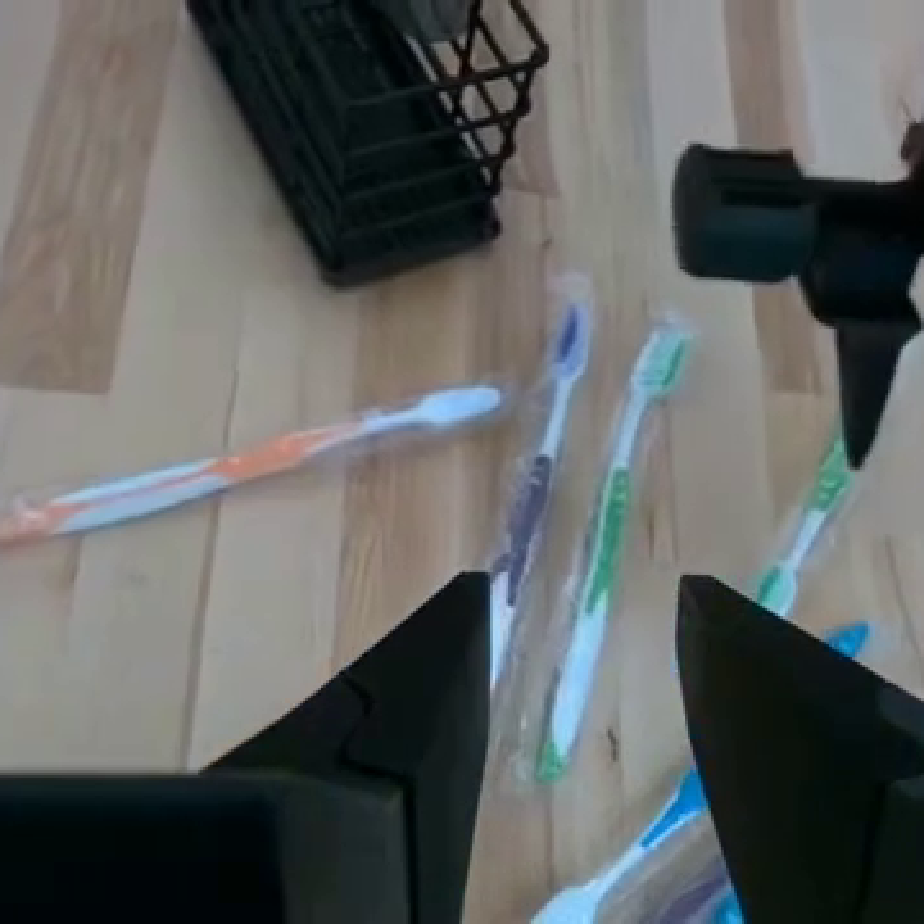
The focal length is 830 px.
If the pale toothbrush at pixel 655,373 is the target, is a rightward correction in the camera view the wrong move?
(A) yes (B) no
B
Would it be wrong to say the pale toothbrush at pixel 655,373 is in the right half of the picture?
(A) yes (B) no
B
